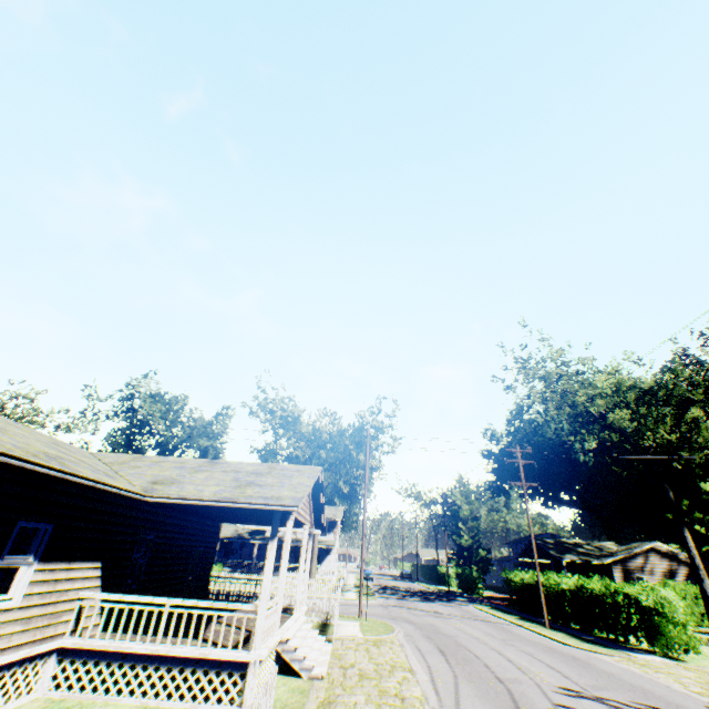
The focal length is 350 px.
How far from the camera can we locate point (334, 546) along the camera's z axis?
4603cm

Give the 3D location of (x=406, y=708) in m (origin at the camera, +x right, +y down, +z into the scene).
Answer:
(1.32, 9.07, 9.09)

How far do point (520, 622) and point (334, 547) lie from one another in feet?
86.7

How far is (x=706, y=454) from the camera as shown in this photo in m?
29.9

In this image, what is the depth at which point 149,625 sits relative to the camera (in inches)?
452

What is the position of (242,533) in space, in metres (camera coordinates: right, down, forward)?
(-16.51, 26.28, 52.06)

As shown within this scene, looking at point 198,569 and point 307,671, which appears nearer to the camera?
point 307,671

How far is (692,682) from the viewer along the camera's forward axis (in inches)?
513

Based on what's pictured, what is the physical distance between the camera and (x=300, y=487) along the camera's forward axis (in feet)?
39.1

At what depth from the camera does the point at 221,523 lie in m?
19.2

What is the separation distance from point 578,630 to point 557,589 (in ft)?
10.6

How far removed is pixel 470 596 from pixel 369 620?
28.8 m

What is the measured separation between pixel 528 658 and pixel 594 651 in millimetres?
4906

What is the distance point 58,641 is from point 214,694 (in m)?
4.07

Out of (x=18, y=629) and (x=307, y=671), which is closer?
(x=18, y=629)

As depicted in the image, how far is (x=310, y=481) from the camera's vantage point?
42.6 feet

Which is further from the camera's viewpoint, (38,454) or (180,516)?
(180,516)

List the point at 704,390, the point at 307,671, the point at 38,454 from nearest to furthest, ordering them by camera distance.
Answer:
the point at 38,454 < the point at 307,671 < the point at 704,390

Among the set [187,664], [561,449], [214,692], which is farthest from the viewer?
[561,449]

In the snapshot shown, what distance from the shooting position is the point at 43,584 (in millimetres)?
8297

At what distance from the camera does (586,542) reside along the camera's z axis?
4225 cm

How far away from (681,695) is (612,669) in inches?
116

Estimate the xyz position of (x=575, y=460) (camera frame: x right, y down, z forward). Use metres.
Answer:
(36.08, 17.27, 57.88)
